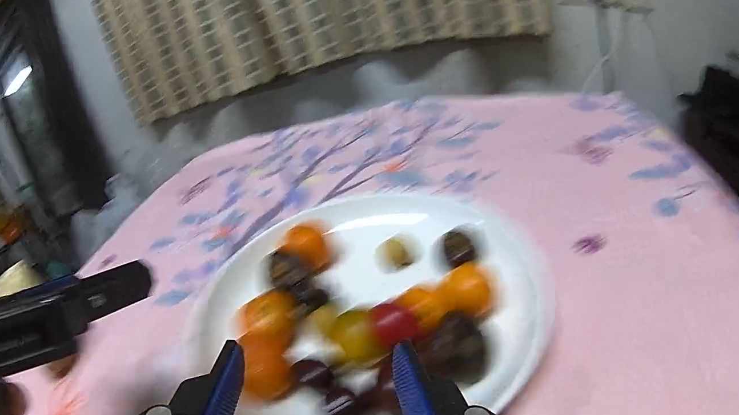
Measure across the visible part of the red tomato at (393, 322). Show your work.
Real span ≈ 2.3 cm
Opposite edges: (374, 330), (414, 315)
Span in the image = √((414 - 374)² + (330 - 315)²) = 43 px
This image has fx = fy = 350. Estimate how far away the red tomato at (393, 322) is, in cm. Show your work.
Distance from the camera = focal length · real span / span in the image = 350 · 2.3 / 43 = 18.7 cm
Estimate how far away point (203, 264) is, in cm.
39.3
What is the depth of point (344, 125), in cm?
59.2
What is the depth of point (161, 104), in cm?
114.5
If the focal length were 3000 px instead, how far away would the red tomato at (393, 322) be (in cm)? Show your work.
Distance from the camera = focal length · real span / span in the image = 3000 · 2.3 / 43 = 160.5 cm
